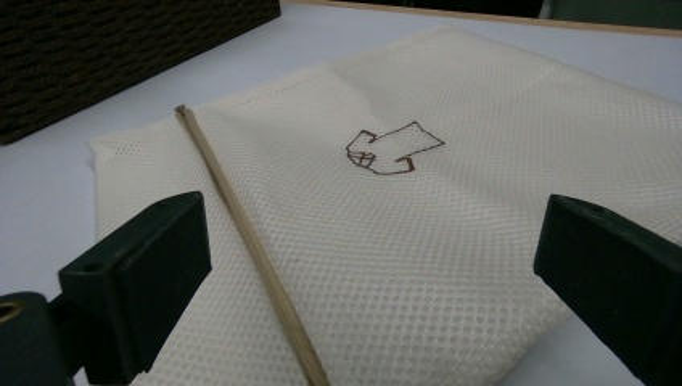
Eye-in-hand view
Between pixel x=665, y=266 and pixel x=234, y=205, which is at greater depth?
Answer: Pixel x=234, y=205
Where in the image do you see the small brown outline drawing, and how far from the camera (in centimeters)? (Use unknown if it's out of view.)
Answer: x=391, y=150, 24.3 cm
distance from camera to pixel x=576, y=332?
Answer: ~14.7 cm
